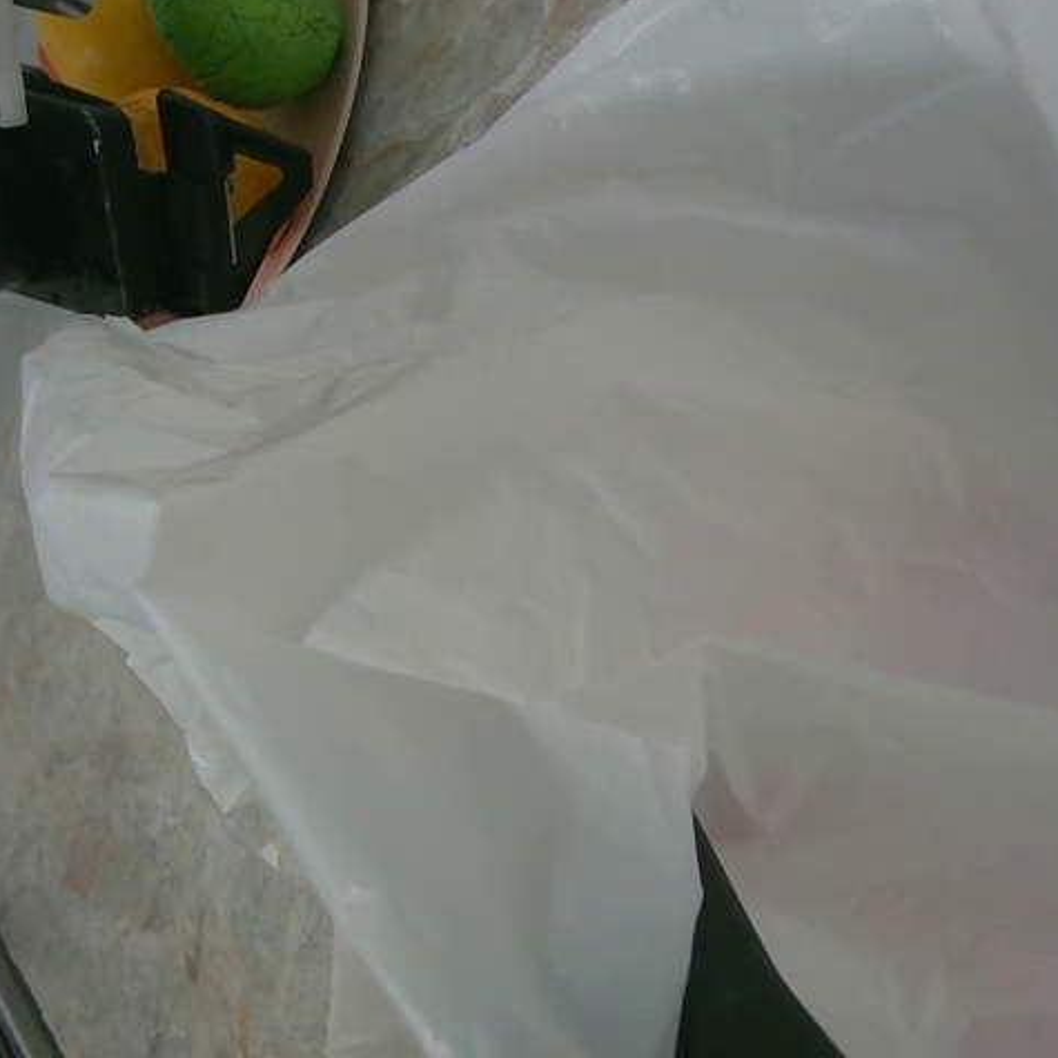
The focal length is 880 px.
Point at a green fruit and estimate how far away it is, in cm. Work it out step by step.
Location: (255, 45)
Opposite edges: (168, 49), (337, 49)
Size in the image = 337 − 168 = 169 px
Physical size ≈ 6.1 cm
Depth = focal length × physical size ÷ size in the image = 880 × 6.1 ÷ 169 = 31.8 cm
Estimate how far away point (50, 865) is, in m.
0.437
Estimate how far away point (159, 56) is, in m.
0.347
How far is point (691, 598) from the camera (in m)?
0.191
